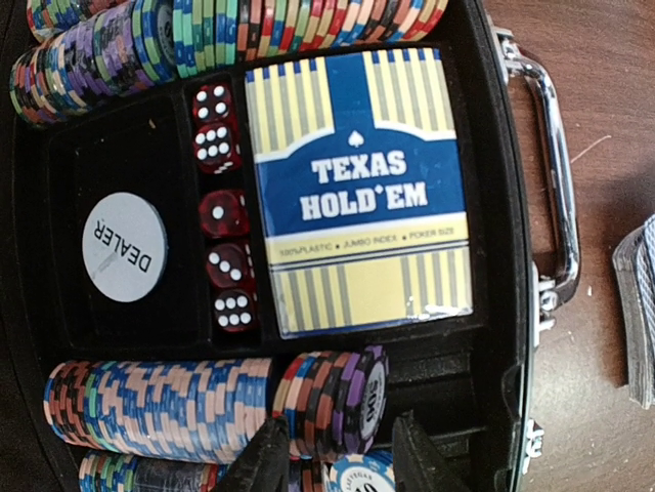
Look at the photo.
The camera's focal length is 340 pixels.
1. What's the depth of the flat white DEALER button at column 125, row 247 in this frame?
0.127m
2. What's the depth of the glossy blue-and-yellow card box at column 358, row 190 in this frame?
0.104m
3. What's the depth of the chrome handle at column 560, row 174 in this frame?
0.119m
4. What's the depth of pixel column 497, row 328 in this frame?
0.105m
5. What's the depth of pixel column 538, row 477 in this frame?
0.140m
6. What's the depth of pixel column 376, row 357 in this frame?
0.112m
